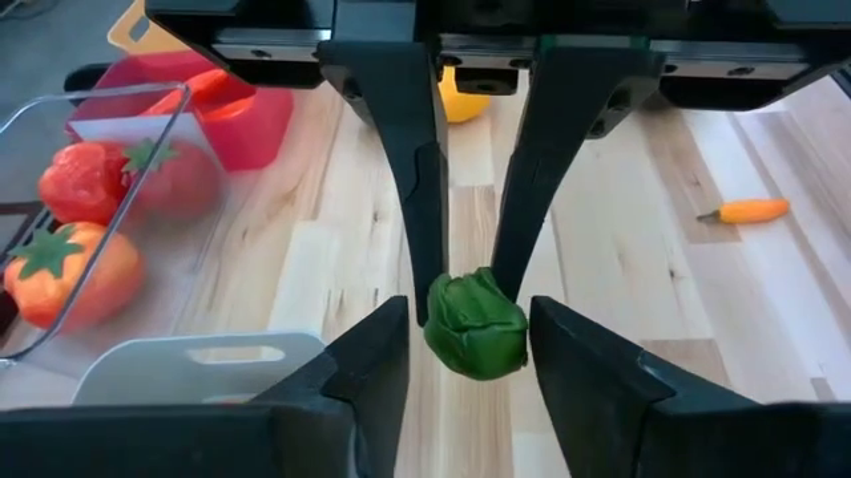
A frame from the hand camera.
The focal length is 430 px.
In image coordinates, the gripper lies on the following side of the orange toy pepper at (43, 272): right.
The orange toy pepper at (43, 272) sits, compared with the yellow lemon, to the left in the photo.
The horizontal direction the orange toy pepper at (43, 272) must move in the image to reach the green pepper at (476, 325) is right.
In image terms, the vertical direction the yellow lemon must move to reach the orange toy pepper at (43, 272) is down.
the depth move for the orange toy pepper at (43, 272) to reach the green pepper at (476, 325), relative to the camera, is closer
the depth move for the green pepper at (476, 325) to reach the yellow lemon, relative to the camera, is farther
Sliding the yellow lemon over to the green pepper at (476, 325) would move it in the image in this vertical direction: down.
